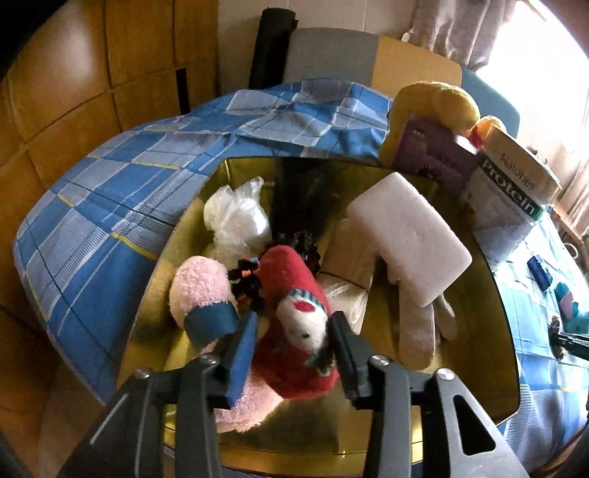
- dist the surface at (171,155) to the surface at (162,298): 0.32 m.
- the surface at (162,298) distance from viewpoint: 0.14 m.
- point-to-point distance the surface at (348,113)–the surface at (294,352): 0.55 m.
